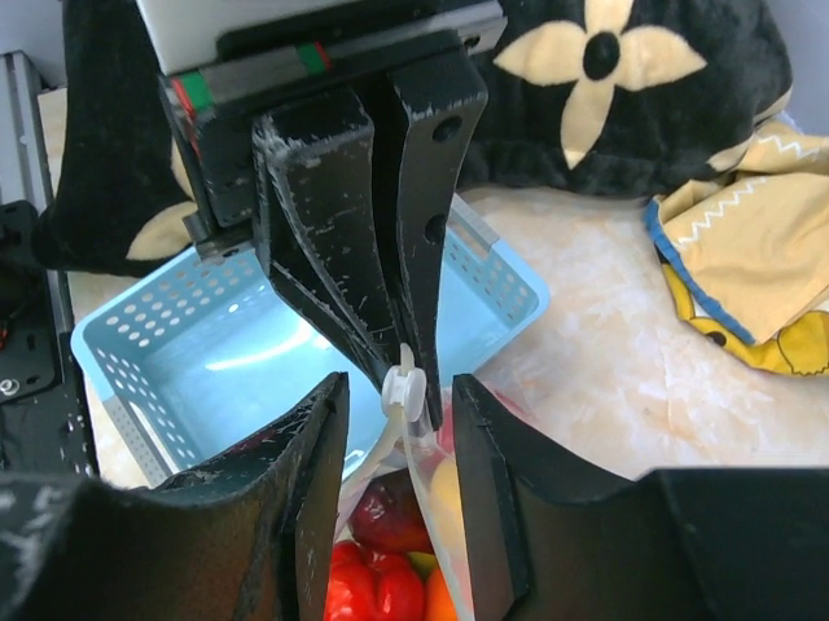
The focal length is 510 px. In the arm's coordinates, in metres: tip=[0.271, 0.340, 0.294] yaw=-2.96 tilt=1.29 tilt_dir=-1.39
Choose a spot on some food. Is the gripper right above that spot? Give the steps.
Food: pixel (372, 585)
Where the gripper would land: (401, 383)
Gap right in the picture: about -0.013 m
Gap up in the picture: about -0.069 m
Picture right, in the arm's axes = (cos(yaw), sin(yaw)) = (cos(-2.96), sin(-2.96)) = (-0.984, -0.181)
Picture up, in the arm's axes = (-sin(yaw), cos(yaw)) = (0.181, -0.984)
Move = gap right * picture right + gap up * picture up = -0.013 * (-0.984, -0.181) + (-0.069) * (0.181, -0.984) = (0.000, 0.070) m
Goal = tip + move = (0.271, 0.340) + (0.000, 0.070) = (0.271, 0.410) m
Distance to move = sqrt(0.000^2 + 0.070^2) = 0.070 m
Lined up (within 0.02 m)? 0.070 >= 0.02, so no
